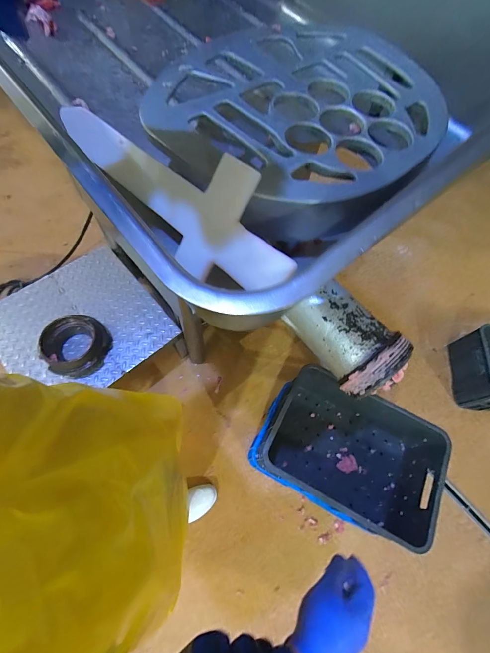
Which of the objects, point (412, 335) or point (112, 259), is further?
point (412, 335)

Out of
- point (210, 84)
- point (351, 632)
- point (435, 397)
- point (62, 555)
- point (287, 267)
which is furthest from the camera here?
point (435, 397)

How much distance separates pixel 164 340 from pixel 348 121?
1010mm

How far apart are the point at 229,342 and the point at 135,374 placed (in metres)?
0.467

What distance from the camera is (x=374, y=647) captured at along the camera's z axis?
1077 millimetres

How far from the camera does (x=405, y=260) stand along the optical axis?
72.16 inches

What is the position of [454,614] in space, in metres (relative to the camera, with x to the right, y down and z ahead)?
(0.783, 1.077, 1.124)

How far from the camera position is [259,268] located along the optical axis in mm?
320

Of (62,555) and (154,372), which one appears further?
(154,372)

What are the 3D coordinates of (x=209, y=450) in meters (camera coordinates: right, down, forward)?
(-0.156, 0.545, 1.315)

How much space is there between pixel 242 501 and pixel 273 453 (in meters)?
0.319

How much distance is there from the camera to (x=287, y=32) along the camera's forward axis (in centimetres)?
49.3

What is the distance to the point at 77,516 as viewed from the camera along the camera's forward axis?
9.38 inches

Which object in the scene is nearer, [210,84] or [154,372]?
[210,84]

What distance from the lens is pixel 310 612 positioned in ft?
1.176

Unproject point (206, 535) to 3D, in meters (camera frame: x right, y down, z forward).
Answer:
(-0.147, 0.808, 1.162)

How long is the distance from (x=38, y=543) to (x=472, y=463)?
1705 mm

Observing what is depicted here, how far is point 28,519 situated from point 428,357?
177.7 centimetres

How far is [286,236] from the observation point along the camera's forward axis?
0.389m

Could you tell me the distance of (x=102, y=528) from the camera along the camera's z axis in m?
0.256

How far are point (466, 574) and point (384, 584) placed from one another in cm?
34.0

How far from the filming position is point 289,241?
15.76 inches

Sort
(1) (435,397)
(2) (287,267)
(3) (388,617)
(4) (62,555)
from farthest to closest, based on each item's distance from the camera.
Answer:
1. (1) (435,397)
2. (3) (388,617)
3. (2) (287,267)
4. (4) (62,555)
